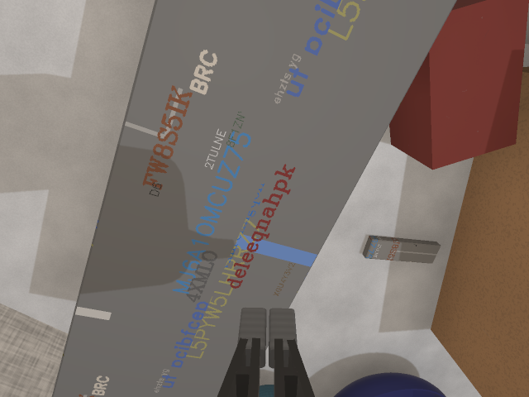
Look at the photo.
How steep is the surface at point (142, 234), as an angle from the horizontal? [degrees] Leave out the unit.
0
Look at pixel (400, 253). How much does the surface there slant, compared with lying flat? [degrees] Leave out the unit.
0
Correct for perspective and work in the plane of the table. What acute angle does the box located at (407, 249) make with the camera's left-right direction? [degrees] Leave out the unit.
12
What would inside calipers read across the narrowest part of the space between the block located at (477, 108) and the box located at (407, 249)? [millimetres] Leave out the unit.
71
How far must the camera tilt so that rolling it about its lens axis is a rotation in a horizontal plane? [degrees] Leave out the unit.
28
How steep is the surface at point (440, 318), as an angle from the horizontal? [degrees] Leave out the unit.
90
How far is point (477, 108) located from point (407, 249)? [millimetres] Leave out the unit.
123
